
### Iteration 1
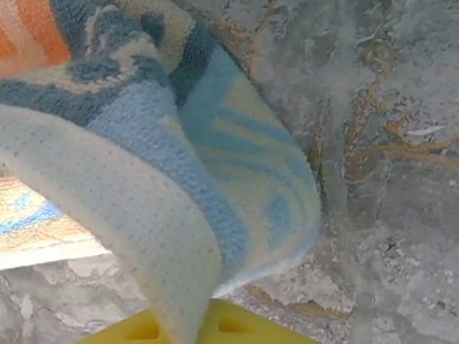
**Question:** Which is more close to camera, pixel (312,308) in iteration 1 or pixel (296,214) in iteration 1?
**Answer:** pixel (296,214) in iteration 1


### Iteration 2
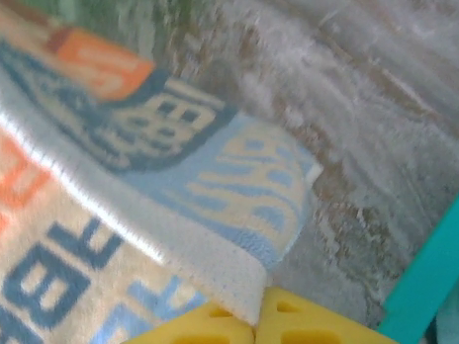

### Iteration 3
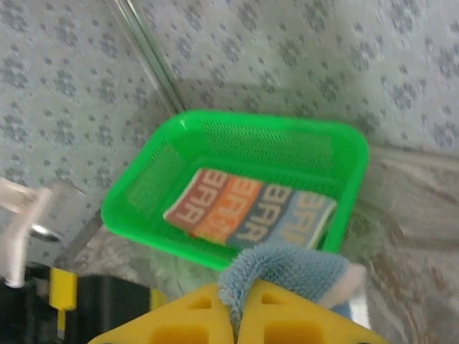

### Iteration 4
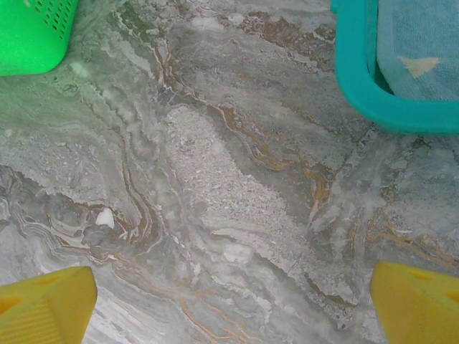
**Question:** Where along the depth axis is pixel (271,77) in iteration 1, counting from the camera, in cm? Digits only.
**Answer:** 18.0

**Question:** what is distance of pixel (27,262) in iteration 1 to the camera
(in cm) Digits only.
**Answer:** 18.7

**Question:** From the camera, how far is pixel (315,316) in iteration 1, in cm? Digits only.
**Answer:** 18.1

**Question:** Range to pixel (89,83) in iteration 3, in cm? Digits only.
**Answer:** 68.8

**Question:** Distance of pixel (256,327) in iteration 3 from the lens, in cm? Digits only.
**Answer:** 7.0

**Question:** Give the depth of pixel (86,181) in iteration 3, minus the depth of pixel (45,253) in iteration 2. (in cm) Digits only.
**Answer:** 49.8

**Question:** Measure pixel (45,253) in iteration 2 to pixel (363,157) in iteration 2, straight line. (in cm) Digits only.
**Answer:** 21.5

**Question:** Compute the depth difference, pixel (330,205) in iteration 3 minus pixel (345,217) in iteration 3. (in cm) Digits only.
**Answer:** 8.5

